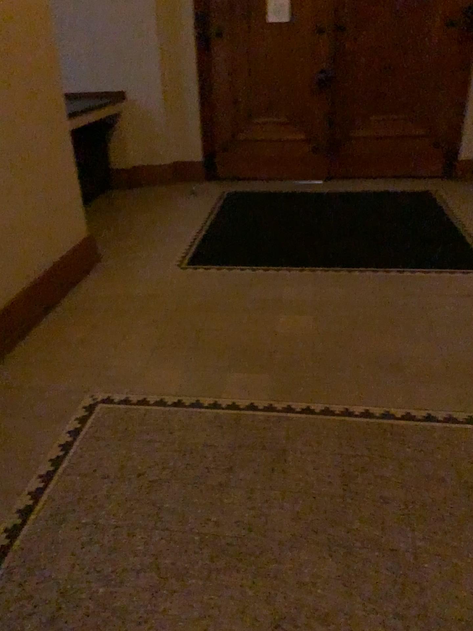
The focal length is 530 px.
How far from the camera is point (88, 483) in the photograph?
185cm

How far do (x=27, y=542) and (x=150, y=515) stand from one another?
38cm

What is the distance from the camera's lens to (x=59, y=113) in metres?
3.19

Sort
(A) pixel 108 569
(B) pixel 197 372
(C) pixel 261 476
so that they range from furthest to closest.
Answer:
(B) pixel 197 372
(C) pixel 261 476
(A) pixel 108 569

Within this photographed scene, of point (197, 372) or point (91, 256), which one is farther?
point (91, 256)

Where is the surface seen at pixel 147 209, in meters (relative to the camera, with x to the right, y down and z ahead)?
(-0.81, -0.92, 4.89)

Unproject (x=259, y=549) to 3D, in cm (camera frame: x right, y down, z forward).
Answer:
(7, 73, 159)

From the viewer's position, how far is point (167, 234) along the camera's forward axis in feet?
14.0

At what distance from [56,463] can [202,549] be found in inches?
26.7

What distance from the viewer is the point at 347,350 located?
2.59 meters

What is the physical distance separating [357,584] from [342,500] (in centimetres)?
30

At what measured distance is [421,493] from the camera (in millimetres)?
1770

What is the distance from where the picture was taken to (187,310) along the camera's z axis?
3.05 meters

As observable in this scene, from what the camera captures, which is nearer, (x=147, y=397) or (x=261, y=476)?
(x=261, y=476)

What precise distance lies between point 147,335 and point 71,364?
432 millimetres

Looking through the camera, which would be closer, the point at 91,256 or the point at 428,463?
the point at 428,463

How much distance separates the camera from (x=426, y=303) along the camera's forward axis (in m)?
3.03

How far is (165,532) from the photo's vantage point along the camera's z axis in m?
1.66

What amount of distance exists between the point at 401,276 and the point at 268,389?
1518mm

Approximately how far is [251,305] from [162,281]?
2.28ft

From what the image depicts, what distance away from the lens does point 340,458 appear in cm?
192

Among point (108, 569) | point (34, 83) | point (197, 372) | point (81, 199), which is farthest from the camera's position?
point (81, 199)

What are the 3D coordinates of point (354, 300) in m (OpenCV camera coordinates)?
(0.70, -0.05, 3.08)
